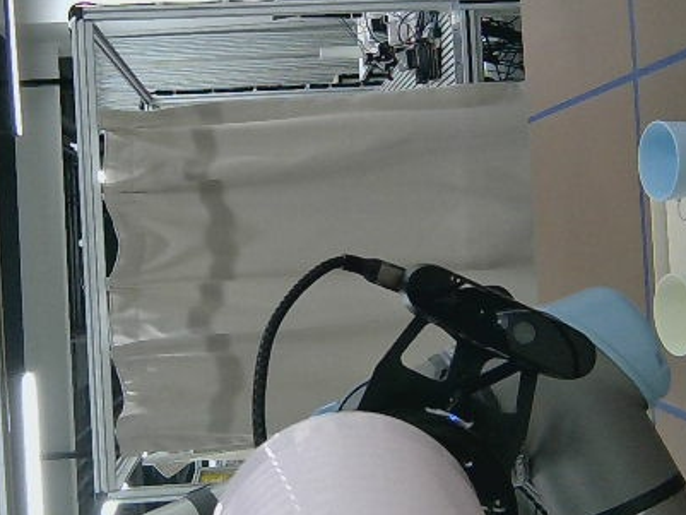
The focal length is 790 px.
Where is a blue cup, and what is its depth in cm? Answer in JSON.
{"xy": [671, 161], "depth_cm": 73.3}
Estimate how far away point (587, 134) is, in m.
1.109
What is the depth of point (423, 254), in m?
1.914
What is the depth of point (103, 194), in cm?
190.6
